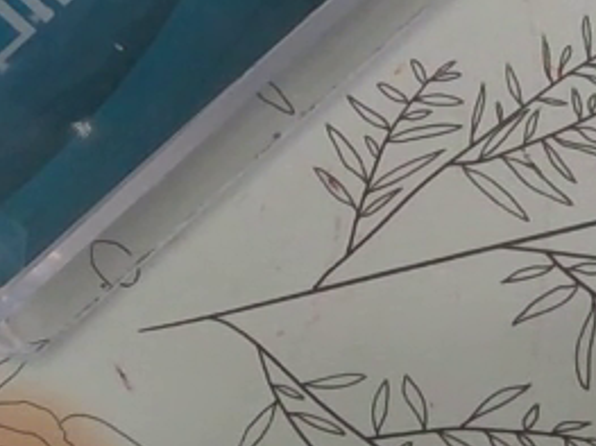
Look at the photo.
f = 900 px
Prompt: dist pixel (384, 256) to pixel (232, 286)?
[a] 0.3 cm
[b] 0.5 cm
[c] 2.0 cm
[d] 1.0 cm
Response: c

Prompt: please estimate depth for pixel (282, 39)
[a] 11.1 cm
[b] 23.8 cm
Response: a

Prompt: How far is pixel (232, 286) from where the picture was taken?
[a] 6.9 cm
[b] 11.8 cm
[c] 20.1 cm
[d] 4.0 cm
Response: b

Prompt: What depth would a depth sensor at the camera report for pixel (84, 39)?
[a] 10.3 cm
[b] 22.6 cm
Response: a

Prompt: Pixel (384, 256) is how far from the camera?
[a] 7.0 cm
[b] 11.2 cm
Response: b

